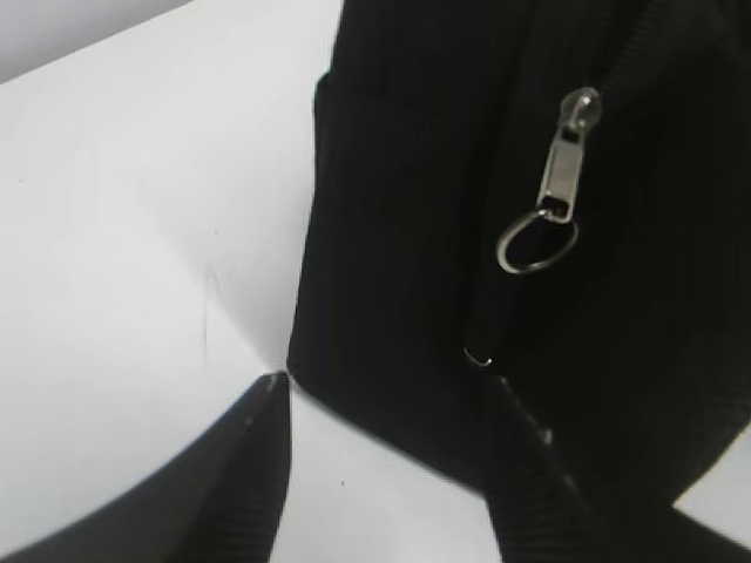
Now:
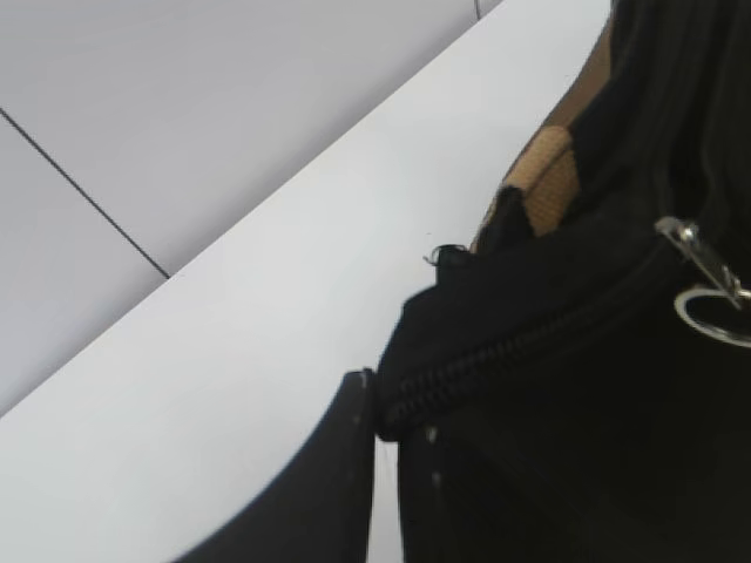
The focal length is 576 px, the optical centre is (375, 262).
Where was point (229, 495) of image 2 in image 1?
[65, 342]
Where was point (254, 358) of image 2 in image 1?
[117, 195]
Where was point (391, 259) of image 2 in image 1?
[302, 118]
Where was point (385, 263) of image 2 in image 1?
[295, 120]
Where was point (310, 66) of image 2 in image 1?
out of view
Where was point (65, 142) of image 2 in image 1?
out of view
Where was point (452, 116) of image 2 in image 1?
out of view
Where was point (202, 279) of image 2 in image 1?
[58, 99]
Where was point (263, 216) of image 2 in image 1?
[149, 44]
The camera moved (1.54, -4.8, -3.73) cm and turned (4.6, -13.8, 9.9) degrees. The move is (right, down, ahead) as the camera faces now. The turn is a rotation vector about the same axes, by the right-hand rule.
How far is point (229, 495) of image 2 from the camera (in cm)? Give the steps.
Match in image 1: (65, 342)
Lens distortion: small
Corrected for the turn = (65, 342) rotated by (-4.6, 13.8, -9.9) degrees = (242, 418)
Disparity in y = 418 − 495 = -77 px
Pixels from centre = 418 − 262 = 156 px
Depth = (focal length × move down − pixels from centre × move ahead) ÷ disparity = (576 × (-4.8) − 156 × (-3.73)) ÷ (-77) = (-2764.8 − (-581.88)) ÷ (-77) = -2182.92 ÷ (-77) = 28.3 cm
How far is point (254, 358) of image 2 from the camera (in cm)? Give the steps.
Match in image 1: (117, 195)
Lens distortion: small
Corrected for the turn = (117, 195) rotated by (-4.6, 13.8, -9.9) degrees = (267, 275)
Disparity in y = 275 − 358 = -83 px
Pixels from centre = 275 − 262 = 13 px
Depth = (focal length × move down − pixels from centre × move ahead) ÷ disparity = (576 × (-4.8) − 13 × (-3.73)) ÷ (-83) = (-2764.8 − (-48.49)) ÷ (-83) = -2716.31 ÷ (-83) = 32.7 cm
